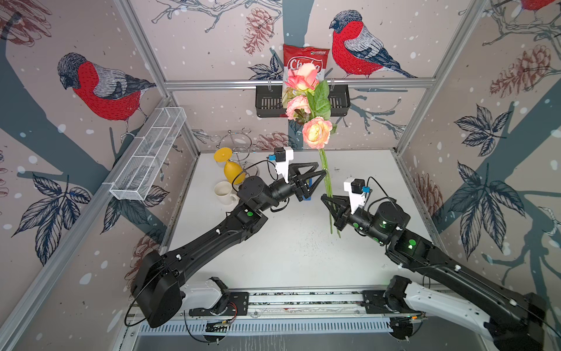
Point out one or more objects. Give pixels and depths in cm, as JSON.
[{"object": "white ceramic mug", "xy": [222, 190], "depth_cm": 98.4}, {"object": "aluminium front rail", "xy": [336, 302], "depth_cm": 75.9}]
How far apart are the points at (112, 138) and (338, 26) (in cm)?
90.2
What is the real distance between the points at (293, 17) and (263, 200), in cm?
70.2
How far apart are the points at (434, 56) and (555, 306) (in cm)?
88.3
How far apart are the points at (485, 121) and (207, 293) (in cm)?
101.9
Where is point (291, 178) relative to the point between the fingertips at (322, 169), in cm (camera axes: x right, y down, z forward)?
-8.8, 2.4, -2.9
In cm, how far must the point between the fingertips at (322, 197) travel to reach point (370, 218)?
14.6
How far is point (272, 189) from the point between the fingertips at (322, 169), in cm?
15.1
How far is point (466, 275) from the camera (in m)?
0.455
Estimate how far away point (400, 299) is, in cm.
64.1
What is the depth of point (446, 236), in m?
0.910
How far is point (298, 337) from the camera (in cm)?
68.9
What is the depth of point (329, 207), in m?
0.632
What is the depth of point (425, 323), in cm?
70.4
